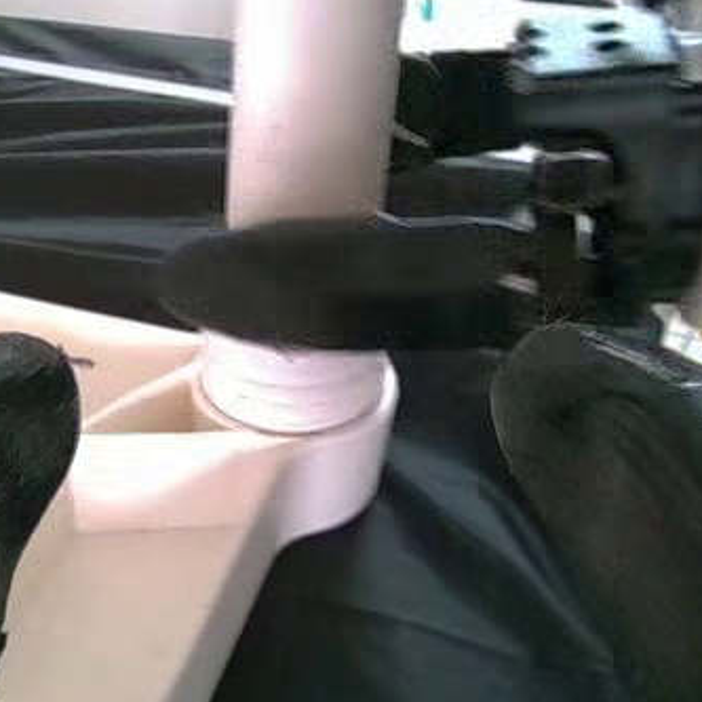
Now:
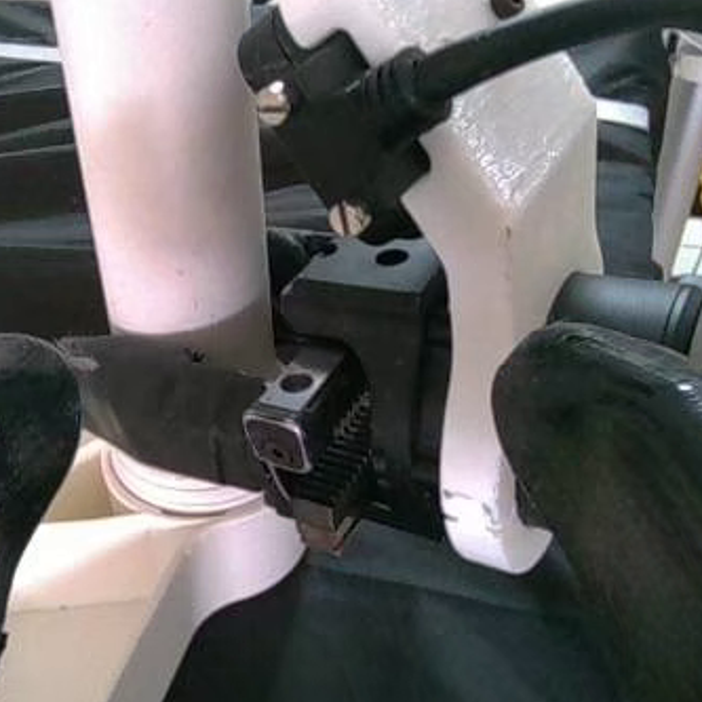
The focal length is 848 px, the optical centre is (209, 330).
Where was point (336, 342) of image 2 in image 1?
moved
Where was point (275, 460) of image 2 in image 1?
moved
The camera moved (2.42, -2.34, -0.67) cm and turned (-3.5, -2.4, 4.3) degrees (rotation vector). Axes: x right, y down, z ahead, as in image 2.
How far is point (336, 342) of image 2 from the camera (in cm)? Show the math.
Same point in image 1: it moved, so can't triangulate
Depth: about 17.6 cm
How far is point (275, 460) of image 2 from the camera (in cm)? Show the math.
Same point in image 1: it moved, so can't triangulate
Depth: about 17.0 cm
